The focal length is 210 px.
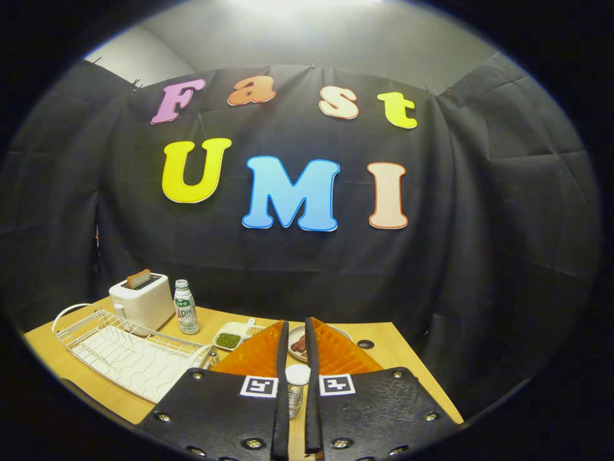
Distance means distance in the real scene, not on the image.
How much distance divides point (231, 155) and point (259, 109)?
0.873ft

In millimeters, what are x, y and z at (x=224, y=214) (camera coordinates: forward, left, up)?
(727, 301, 71)

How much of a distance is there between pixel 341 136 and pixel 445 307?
0.904 meters

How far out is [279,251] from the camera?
2.454 feet

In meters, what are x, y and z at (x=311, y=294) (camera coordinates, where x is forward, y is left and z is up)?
(0.762, -0.017, -0.279)

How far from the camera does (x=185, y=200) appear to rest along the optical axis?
2.328ft

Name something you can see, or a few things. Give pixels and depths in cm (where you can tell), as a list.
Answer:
- green-labelled bottle (185, 308): 46.7 cm
- white wire dish rack (128, 352)
- divided white dish (235, 338): 49.5 cm
- white toaster (142, 303): 39.2 cm
- white bottle cap (297, 375)
- plate (343, 331)

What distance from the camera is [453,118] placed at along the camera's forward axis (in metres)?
0.670

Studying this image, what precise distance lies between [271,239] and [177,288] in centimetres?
38.1

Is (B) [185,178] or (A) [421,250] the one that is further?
(A) [421,250]

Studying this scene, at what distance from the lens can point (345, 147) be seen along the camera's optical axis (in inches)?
29.64

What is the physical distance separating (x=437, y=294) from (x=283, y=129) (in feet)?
3.264

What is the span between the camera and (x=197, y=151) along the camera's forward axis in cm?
70.6

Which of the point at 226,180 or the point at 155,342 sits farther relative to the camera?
the point at 226,180

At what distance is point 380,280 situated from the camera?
30.61 inches

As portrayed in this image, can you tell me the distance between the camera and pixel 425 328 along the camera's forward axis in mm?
742

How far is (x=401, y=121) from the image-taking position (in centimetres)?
75.7
